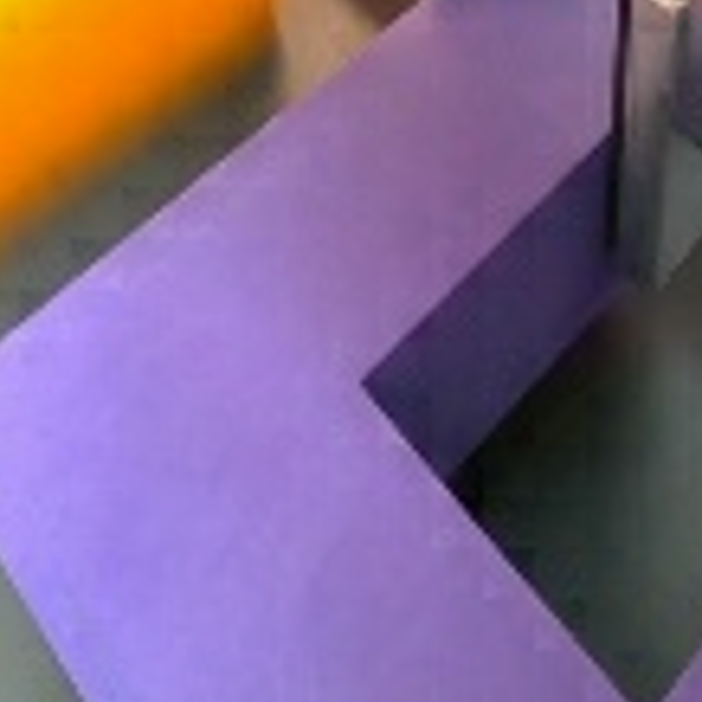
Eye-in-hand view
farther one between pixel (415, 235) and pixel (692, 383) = Pixel (692, 383)
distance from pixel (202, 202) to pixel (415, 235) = 0.03 meters
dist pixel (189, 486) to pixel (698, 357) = 0.09 meters
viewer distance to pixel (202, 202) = 0.13 meters
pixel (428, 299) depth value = 0.12 meters
